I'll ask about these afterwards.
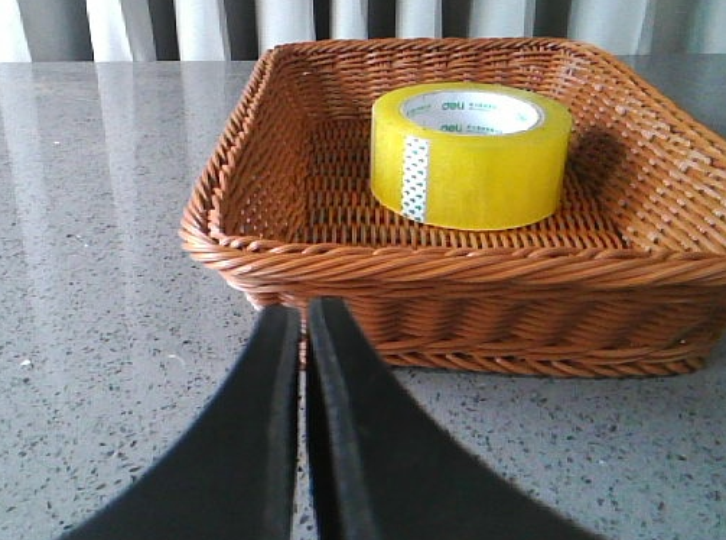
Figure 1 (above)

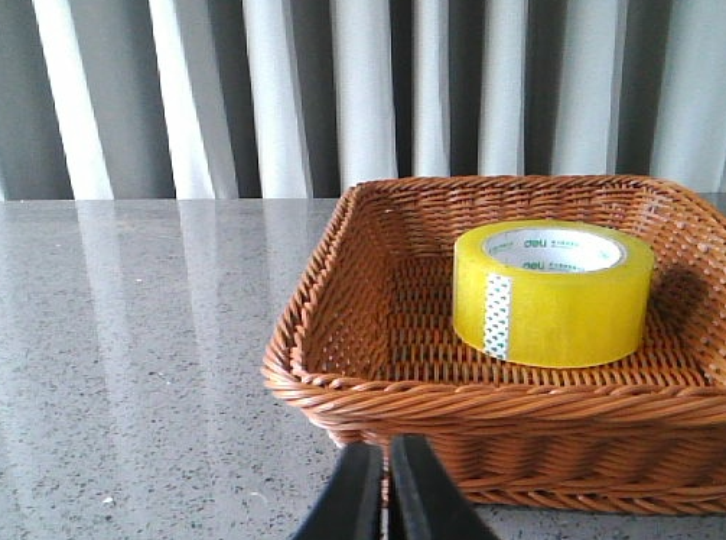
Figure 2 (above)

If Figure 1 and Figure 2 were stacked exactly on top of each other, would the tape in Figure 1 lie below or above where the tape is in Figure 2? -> above
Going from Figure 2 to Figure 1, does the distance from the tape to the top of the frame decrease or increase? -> decrease
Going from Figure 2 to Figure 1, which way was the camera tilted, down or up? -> down
